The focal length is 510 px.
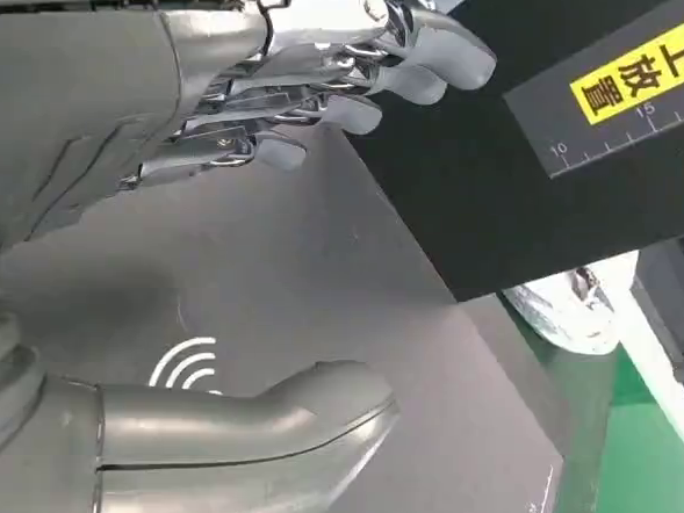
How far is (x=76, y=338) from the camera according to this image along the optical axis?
0.17 meters

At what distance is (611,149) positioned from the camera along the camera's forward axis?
24.9cm

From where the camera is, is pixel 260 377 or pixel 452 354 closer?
pixel 260 377

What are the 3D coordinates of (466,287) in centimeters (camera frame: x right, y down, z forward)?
(8.3, 2.1, 33.7)

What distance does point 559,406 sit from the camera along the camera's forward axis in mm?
403

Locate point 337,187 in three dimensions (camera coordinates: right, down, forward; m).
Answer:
(-0.003, -0.041, 0.300)

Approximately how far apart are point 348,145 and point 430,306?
0.12 m

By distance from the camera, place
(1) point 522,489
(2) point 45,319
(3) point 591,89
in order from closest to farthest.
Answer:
1. (2) point 45,319
2. (3) point 591,89
3. (1) point 522,489

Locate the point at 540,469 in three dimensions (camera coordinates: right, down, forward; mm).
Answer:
(140, 150, 354)

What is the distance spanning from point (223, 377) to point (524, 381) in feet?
0.84

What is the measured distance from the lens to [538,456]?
35.9 centimetres

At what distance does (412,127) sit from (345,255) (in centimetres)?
8.6

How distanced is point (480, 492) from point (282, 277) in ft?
0.59

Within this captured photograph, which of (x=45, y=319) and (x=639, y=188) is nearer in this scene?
(x=45, y=319)

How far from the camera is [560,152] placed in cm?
26.2

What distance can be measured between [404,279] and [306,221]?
8.1cm

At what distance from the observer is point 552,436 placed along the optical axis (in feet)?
1.25

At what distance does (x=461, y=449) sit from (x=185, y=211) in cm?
21.1

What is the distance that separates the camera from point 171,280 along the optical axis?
0.21 metres

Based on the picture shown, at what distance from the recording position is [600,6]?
0.22 metres

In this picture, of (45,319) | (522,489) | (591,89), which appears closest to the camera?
(45,319)

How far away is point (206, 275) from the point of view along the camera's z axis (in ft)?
0.72

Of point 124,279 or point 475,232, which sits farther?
point 475,232
